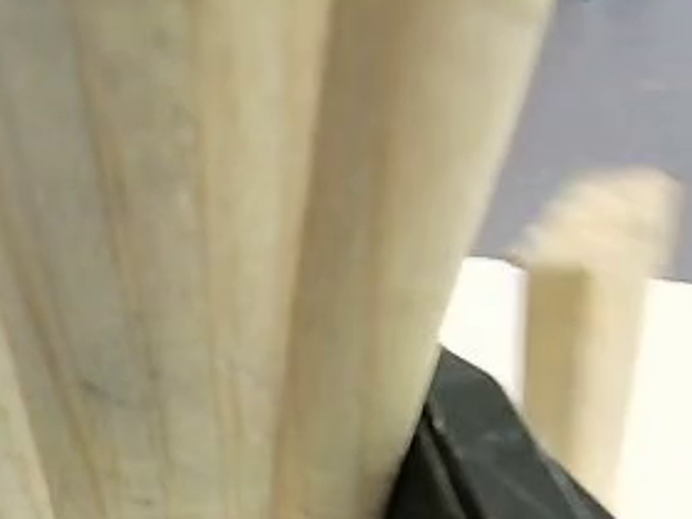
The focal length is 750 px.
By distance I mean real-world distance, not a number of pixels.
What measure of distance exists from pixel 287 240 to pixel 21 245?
0.019m

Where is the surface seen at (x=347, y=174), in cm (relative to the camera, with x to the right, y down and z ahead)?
(0.0, -0.6, 5.3)

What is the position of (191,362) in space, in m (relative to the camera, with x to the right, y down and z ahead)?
(-0.012, 0.008, 0.057)

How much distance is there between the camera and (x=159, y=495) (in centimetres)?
6.4

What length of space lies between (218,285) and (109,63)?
0.69 inches

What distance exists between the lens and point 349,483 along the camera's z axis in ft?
0.223

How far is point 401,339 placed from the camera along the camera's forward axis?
0.060 meters

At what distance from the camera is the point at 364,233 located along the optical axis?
5.5 cm

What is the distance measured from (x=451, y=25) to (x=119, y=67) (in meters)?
0.020

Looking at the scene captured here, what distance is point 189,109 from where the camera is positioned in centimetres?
4.8

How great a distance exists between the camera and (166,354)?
0.184 ft

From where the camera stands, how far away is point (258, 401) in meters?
0.060

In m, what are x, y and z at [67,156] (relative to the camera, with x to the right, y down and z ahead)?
(-0.018, -0.007, 0.048)

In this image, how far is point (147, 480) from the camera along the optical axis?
0.207 ft

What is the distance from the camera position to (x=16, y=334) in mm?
53
